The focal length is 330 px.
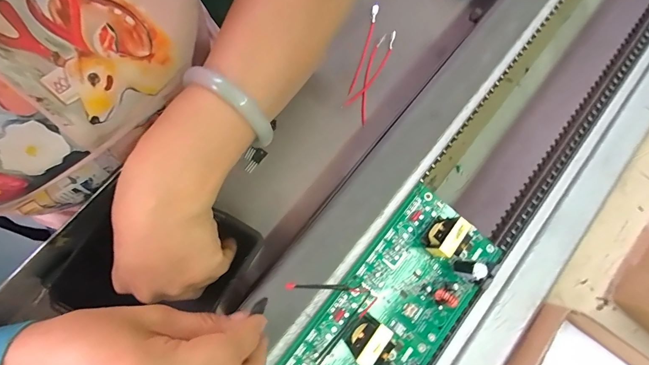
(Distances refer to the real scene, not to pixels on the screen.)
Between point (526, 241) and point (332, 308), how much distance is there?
18.8 cm

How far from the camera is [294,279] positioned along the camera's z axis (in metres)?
0.28

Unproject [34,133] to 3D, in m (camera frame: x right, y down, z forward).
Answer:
(-0.174, -0.029, 0.201)

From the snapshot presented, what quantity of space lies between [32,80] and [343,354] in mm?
287

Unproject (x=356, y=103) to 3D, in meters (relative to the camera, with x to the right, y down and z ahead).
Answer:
(0.036, -0.089, 0.376)

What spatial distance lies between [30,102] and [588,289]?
465mm

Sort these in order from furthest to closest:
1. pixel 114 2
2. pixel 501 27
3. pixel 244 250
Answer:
pixel 501 27 → pixel 244 250 → pixel 114 2

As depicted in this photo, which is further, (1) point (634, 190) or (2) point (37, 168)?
(1) point (634, 190)

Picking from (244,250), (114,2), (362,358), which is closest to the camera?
(114,2)

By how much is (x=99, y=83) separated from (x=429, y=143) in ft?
0.85

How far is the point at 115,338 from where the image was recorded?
170 mm

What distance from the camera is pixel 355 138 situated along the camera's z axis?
0.37 meters

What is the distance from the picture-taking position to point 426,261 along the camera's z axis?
0.984ft

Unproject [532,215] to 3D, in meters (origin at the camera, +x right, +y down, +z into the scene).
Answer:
(0.199, 0.032, 0.319)

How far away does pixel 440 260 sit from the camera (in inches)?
11.86

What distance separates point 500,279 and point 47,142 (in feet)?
1.18

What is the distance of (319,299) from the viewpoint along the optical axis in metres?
0.28

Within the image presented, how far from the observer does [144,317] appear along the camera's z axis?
190 mm

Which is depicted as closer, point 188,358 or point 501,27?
point 188,358

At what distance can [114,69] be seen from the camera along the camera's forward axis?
0.21 meters

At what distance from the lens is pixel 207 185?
0.702ft

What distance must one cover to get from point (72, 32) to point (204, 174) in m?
0.10
